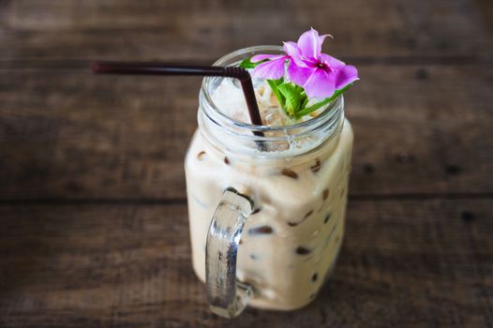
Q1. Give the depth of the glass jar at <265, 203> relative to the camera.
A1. The camera is 19.7 in from the glass jar at <265, 203>.

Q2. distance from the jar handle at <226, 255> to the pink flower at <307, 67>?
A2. Best guess: 4.0 in.

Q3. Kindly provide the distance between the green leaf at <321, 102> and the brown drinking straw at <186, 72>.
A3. My estimate is 2.7 in.

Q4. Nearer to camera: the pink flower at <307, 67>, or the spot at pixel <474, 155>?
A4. The pink flower at <307, 67> is nearer the lens.

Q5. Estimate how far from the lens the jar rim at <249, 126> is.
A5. Maybe 18.8 in.

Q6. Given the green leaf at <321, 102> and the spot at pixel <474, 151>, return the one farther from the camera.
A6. That's the spot at pixel <474, 151>.

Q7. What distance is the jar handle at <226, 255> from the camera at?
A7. Close to 19.3 in.

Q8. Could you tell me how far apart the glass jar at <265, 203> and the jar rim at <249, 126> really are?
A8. 1.8 in

